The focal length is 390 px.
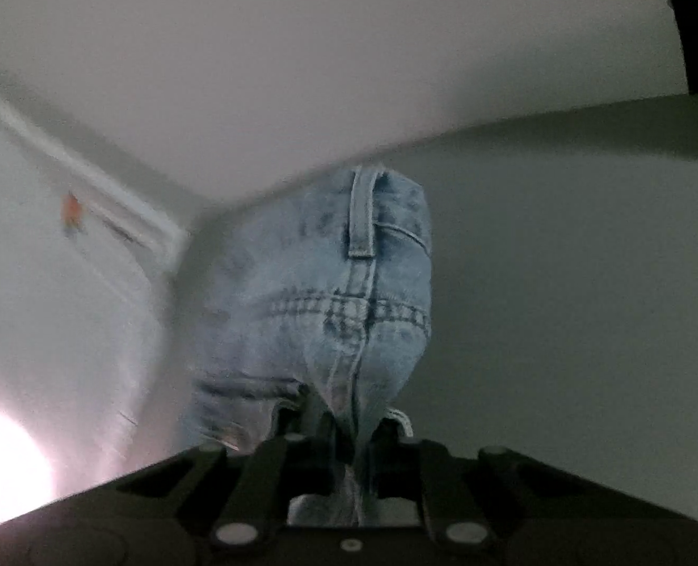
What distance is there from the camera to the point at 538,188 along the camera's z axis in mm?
252

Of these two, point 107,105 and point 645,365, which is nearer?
point 645,365

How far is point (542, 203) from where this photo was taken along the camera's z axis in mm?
243

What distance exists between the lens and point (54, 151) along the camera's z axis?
420mm

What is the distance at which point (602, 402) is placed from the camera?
160 mm

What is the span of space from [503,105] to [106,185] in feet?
1.730

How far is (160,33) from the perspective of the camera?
302mm

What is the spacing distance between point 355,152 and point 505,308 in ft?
0.855

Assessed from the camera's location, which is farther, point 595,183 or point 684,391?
point 595,183

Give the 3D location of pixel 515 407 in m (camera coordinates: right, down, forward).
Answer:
(0.090, 0.065, 0.188)

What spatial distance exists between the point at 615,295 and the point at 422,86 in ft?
0.801

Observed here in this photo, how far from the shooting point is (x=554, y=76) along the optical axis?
0.857 feet

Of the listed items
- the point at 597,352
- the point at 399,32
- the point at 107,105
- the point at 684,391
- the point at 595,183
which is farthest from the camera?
the point at 107,105

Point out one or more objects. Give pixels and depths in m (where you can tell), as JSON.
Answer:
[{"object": "white ceiling", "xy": [294, 64], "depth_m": 0.328}, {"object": "jeans", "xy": [326, 285]}]

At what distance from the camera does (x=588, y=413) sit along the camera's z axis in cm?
16.2

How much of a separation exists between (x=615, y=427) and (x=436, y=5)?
1.008ft

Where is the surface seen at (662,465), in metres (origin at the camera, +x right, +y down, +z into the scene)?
(0.147, 0.080, 0.124)

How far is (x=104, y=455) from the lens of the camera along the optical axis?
17.53 inches
